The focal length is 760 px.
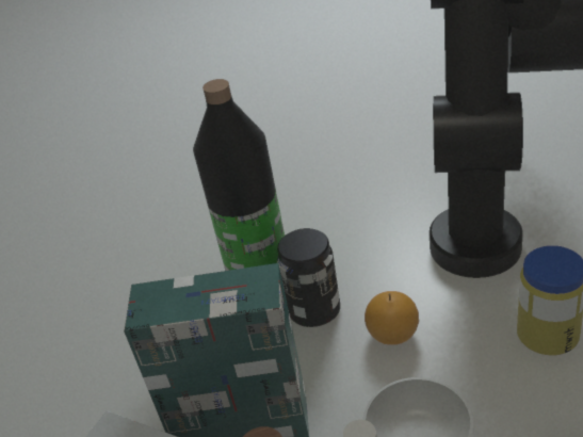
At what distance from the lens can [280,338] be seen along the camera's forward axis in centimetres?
73.8

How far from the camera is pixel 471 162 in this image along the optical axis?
90.2 centimetres

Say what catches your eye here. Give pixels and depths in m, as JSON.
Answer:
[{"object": "box", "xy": [219, 355], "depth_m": 0.749}, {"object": "jar", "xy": [551, 300], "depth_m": 0.822}, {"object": "bottle", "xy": [237, 181], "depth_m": 0.890}, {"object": "bowl", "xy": [420, 422], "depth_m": 0.834}]

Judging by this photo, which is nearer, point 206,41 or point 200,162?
point 200,162

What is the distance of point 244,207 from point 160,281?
183 mm

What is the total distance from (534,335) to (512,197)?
0.997 feet

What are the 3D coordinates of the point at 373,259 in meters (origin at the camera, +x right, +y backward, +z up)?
(0.115, -1.058, -0.057)

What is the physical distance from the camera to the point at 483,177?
3.035 feet

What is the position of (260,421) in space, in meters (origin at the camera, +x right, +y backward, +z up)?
(-0.033, -0.817, -0.218)

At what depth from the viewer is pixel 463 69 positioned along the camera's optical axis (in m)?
0.872

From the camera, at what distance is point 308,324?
3.164 ft

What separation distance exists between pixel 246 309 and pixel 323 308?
24.7cm

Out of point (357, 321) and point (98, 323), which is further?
point (98, 323)

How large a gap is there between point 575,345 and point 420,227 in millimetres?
294

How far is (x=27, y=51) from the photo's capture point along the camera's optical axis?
178.1cm

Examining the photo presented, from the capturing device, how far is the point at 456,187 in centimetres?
95.1

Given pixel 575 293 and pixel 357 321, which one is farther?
pixel 357 321

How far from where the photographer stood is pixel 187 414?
802 mm
